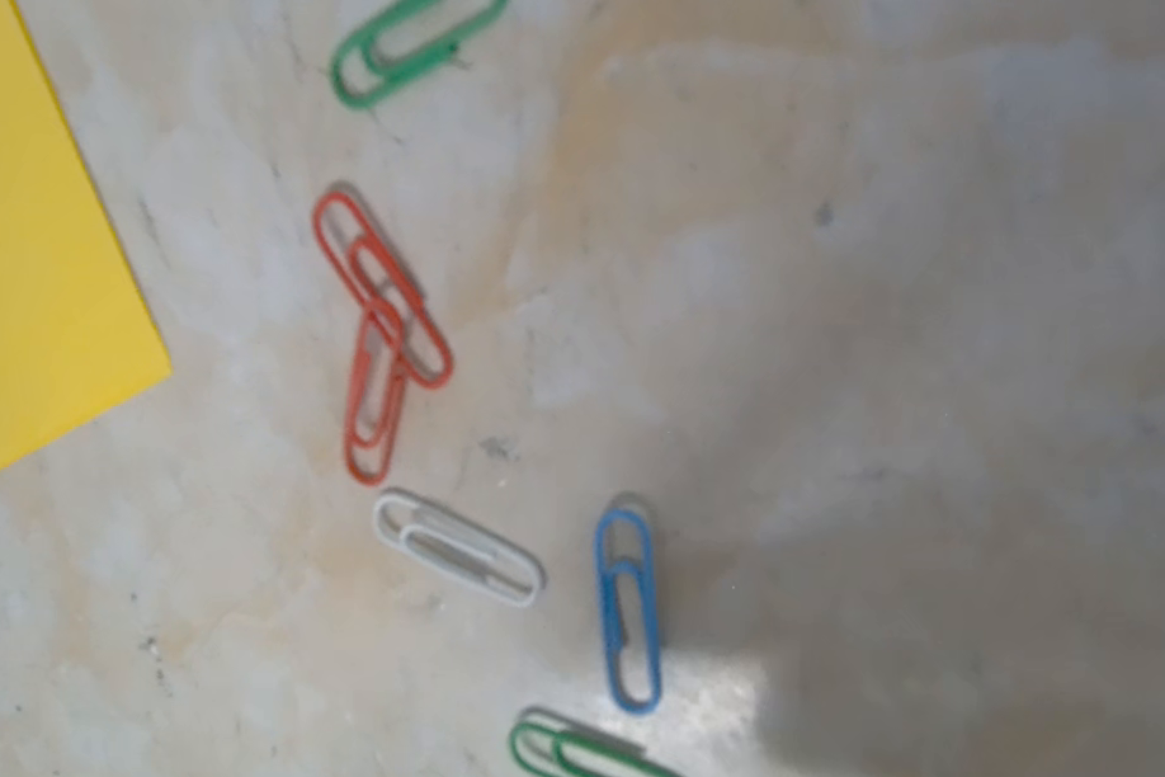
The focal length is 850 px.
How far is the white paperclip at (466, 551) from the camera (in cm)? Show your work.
True span: about 2.8 cm
Edge pixels: (374, 503), (540, 591)
Span in pixels = sqrt((540 - 374)^2 + (591 - 503)^2) = 188 px
Distance = focal length * true span / span in pixels = 850 * 2.8 / 188 = 12.7 cm
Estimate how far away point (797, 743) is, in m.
0.105
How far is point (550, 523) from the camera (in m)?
0.113
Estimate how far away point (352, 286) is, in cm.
11.4
